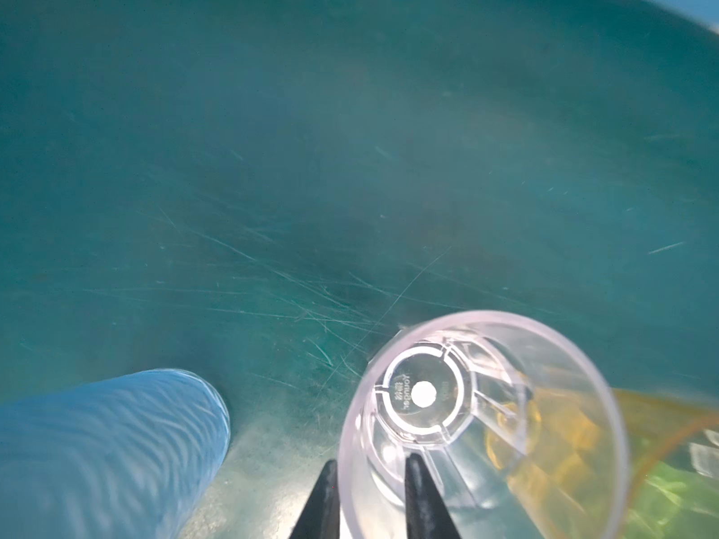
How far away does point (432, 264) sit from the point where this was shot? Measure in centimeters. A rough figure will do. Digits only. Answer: 17
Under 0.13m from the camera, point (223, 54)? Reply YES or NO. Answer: NO
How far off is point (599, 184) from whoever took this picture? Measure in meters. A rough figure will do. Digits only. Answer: 0.18
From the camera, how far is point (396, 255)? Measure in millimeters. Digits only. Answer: 174
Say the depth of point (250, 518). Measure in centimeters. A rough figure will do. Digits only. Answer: 16
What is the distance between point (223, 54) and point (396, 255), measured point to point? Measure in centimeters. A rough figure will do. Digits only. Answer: 14
